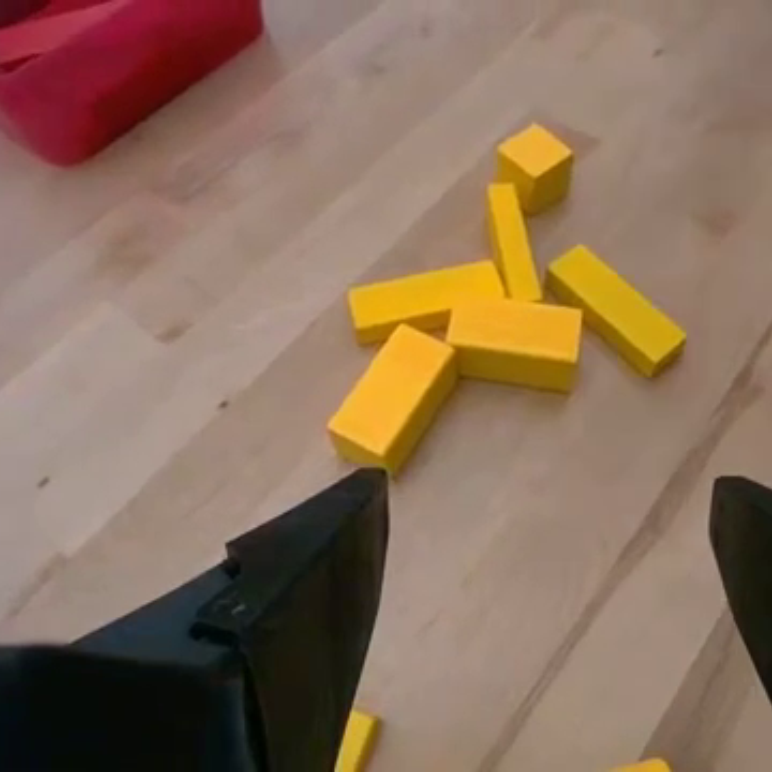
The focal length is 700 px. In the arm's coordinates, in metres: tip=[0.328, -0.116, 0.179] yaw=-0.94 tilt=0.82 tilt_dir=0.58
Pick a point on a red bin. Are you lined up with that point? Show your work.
Red bin: pixel (67, 99)
Where the gripper would land if it went straight down: (489, 657)
Gap right in the image: about -0.228 m
Gap up in the image: about 0.276 m
Image right, in the arm's axes = (cos(yaw), sin(yaw)) = (cos(-0.94), sin(-0.94)) = (0.590, -0.808)
Image up, in the arm's axes = (-sin(yaw), cos(yaw)) = (0.808, 0.590)
Move = gap right * image right + gap up * image up = -0.228 * (0.590, -0.808) + 0.276 * (0.808, 0.590) = (0.088, 0.347) m
Target = tip + move = (0.328, -0.116) + (0.088, 0.347) = (0.416, 0.231) m
Length of the move = sqrt(0.088^2 + 0.347^2) = 0.358 m
Lined up (within 0.02 m)? 0.358 >= 0.02, so no
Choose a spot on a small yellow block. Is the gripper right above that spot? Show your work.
Small yellow block: pixel (515, 339)
Where the gripper would land if it went straight down: (489, 657)
Gap right in the image: about 0.010 m
Gap up in the image: about 0.132 m
Image right, in the arm's axes = (cos(yaw), sin(yaw)) = (cos(-0.94), sin(-0.94)) = (0.590, -0.808)
Image up, in the arm's axes = (-sin(yaw), cos(yaw)) = (0.808, 0.590)
Move = gap right * image right + gap up * image up = 0.010 * (0.590, -0.808) + 0.132 * (0.808, 0.590) = (0.113, 0.070) m
Target = tip + move = (0.328, -0.116) + (0.113, 0.070) = (0.441, -0.046) m
Length of the move = sqrt(0.113^2 + 0.070^2) = 0.133 m
Lined up (within 0.02 m)? 0.133 >= 0.02, so no
